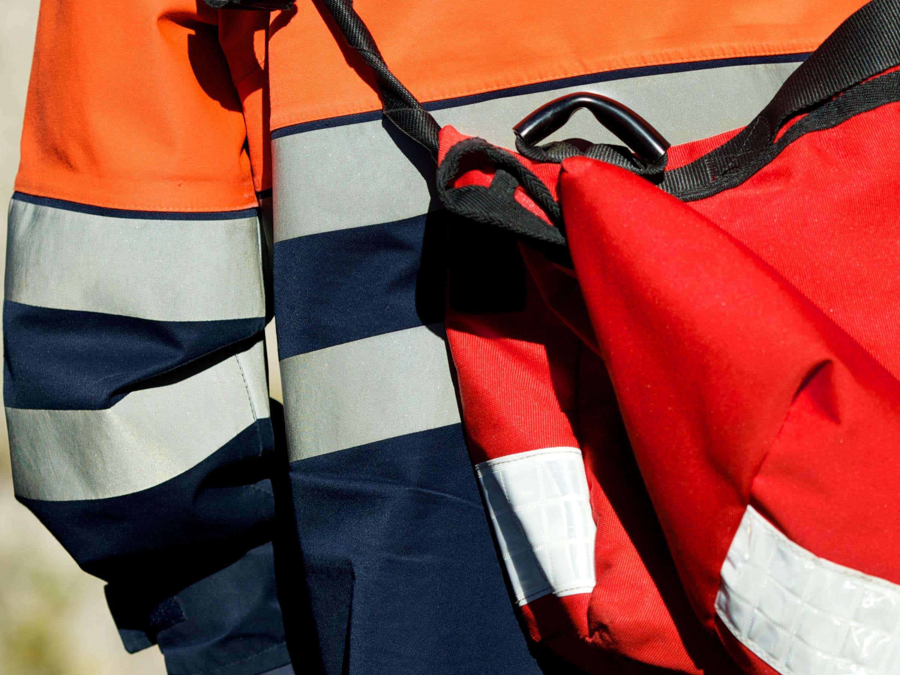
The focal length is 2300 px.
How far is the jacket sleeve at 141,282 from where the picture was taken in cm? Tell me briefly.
About 116.2 centimeters from the camera.
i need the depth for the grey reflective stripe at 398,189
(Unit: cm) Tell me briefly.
Around 110.1 centimeters.
